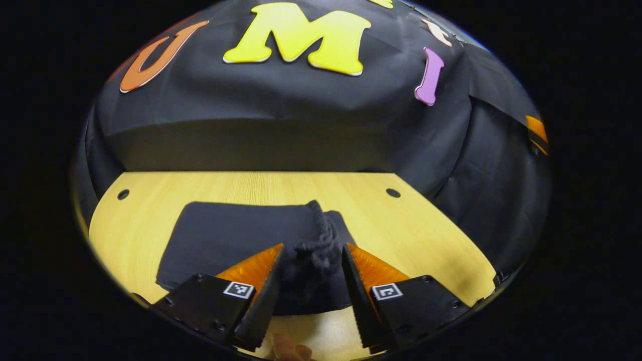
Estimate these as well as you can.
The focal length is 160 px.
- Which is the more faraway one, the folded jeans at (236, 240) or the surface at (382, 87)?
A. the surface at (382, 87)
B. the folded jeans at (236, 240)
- A.
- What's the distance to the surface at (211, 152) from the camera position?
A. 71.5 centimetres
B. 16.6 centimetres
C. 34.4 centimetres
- C.
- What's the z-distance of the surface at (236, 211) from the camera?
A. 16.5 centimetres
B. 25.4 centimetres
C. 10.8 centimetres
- B.
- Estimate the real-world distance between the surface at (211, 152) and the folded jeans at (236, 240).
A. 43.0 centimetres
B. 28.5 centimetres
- B.
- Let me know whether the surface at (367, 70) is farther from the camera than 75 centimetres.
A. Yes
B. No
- B.
